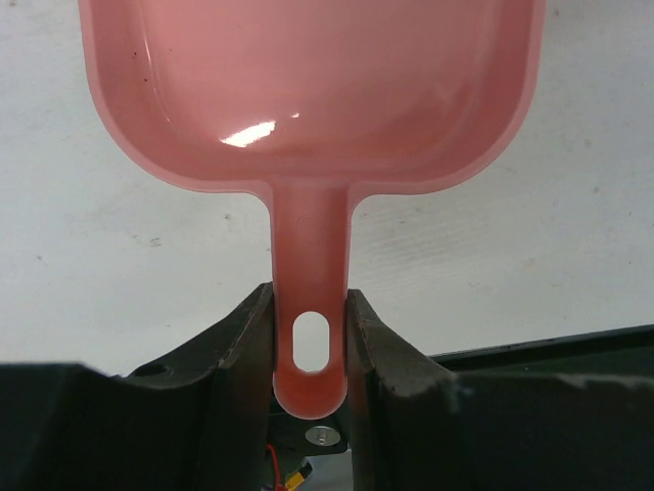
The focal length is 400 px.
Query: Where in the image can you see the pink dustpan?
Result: (308, 92)
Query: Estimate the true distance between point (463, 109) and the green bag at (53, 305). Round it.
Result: Can't see any green bag
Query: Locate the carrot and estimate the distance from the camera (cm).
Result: Not found
